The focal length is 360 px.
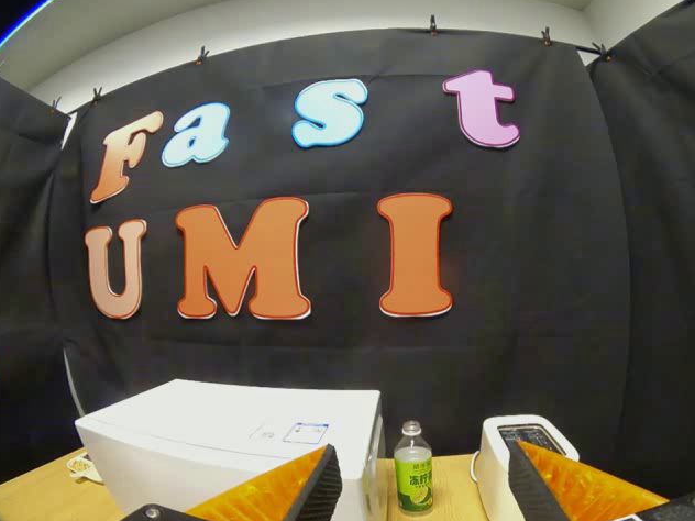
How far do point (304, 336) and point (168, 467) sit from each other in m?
0.51

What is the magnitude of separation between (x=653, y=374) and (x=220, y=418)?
949 mm

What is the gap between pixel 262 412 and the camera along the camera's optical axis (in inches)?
18.42

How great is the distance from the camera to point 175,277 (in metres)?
0.86

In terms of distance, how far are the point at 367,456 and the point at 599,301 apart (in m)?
0.73

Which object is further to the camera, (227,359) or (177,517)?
(227,359)

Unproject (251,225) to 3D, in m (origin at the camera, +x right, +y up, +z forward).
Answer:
(-0.236, 0.097, 0.834)

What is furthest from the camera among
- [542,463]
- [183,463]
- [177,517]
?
[183,463]

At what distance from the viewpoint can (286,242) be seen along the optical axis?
82.1 centimetres

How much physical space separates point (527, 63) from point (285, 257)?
96.9cm

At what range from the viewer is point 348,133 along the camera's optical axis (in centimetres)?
83.9

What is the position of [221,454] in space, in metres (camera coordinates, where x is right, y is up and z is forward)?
(-0.157, -0.240, 0.327)

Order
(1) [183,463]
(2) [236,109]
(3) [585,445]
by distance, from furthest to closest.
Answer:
(2) [236,109], (3) [585,445], (1) [183,463]

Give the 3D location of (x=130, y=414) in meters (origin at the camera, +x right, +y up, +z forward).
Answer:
(-0.353, -0.249, 0.419)

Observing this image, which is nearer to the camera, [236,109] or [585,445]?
[585,445]

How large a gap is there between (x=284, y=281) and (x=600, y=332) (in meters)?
0.80

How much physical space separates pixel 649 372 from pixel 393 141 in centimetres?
93.4

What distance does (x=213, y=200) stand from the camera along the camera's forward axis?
865mm

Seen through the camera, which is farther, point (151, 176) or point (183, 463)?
point (151, 176)

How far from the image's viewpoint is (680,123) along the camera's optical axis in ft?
1.70

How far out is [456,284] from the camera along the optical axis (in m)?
0.77

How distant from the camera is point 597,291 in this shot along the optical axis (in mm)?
712

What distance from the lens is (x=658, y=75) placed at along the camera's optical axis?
0.55 meters
